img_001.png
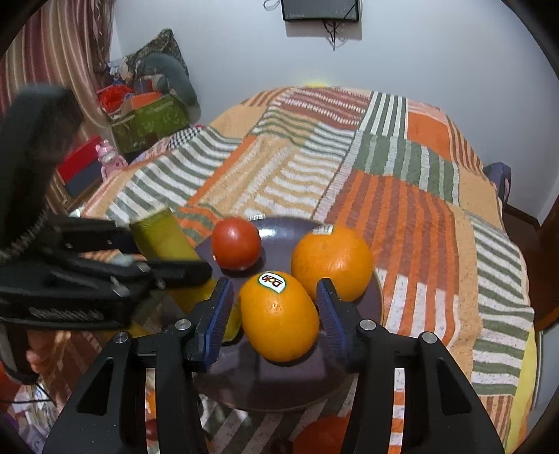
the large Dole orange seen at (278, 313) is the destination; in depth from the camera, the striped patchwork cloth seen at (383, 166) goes closer
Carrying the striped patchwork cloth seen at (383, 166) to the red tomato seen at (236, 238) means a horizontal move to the left in the frame.
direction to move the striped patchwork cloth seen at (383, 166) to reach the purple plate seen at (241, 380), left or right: left
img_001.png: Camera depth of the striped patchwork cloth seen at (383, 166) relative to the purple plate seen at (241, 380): farther.
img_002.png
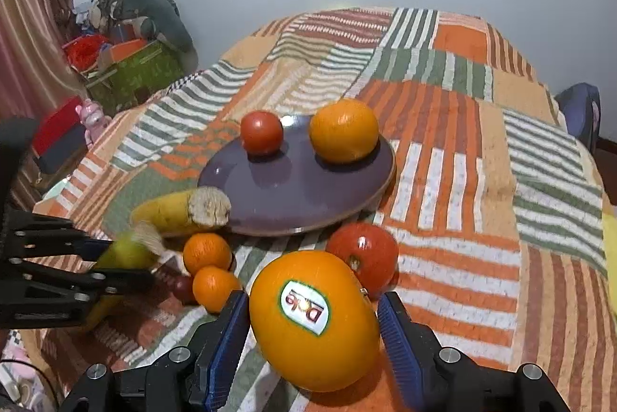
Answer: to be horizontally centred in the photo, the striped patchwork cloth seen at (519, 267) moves left.
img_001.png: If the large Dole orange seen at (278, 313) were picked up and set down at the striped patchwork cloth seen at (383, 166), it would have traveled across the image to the right.
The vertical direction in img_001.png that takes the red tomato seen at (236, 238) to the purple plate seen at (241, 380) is down.
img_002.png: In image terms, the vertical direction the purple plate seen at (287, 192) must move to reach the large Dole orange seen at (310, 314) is down.
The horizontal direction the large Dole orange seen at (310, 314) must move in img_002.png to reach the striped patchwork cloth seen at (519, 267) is right.
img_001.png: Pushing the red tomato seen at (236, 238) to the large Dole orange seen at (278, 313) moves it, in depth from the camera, closer
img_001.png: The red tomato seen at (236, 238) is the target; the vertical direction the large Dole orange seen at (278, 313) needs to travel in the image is up.
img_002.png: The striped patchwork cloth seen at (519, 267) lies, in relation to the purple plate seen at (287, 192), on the right side of it in the image.
